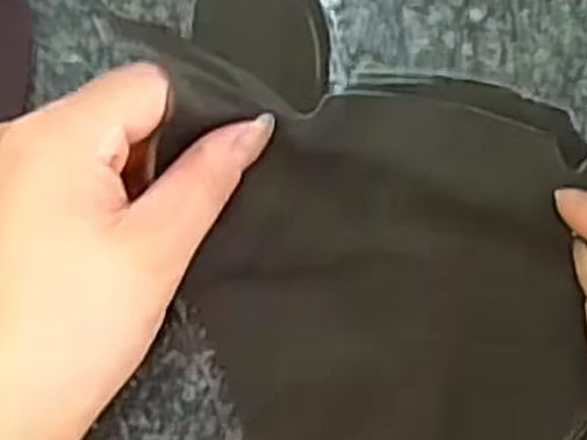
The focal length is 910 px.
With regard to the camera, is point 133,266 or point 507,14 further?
point 507,14

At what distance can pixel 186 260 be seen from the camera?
0.900 feet

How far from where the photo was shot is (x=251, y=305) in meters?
0.31

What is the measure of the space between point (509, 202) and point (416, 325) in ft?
0.17

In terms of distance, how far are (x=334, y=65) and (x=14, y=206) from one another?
0.13 meters

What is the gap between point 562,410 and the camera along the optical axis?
0.30 meters

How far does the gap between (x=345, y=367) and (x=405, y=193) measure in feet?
0.20

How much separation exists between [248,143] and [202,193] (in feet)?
0.08

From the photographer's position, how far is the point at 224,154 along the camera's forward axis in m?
0.28

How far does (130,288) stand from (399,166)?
0.10 metres

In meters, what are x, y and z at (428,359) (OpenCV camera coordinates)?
(0.045, 0.046, 0.302)

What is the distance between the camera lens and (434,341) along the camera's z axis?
0.991 ft

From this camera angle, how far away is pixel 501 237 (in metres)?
0.30

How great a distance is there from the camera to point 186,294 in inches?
12.27

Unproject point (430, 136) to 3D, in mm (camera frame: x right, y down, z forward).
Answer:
(46, -28, 300)

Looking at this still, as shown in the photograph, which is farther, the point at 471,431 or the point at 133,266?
the point at 471,431

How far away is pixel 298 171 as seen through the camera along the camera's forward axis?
1.004 ft

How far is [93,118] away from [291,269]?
88 millimetres

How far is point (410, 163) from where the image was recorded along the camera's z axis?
0.989ft

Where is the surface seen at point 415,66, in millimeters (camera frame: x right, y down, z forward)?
(44, -55, 321)
